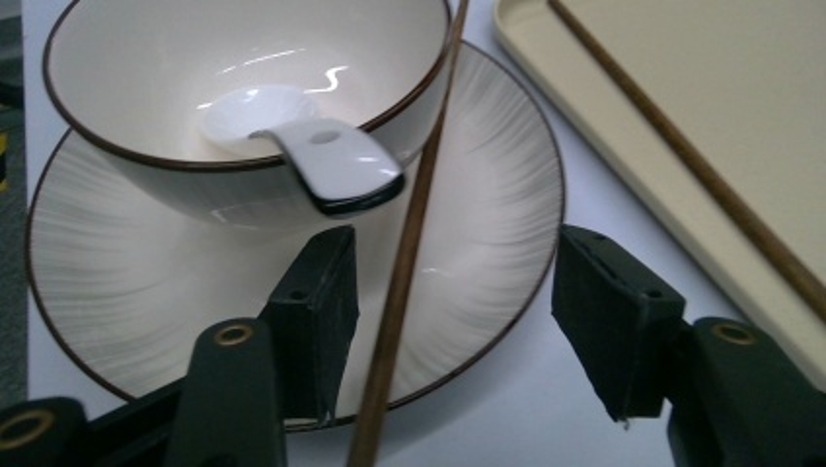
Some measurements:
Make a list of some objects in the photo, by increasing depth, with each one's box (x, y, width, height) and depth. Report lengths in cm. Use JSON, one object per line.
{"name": "white spoon", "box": [201, 86, 204, 130], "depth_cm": 7.5}
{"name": "white bowl", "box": [45, 0, 405, 226], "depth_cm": 13.6}
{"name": "white plate", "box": [29, 45, 534, 373], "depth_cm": 14.3}
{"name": "brown wooden chopstick", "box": [347, 0, 121, 467], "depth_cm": 14.5}
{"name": "brown wooden chopstick", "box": [547, 0, 279, 323], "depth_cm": 17.2}
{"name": "beige tray", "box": [495, 0, 331, 389], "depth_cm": 21.7}

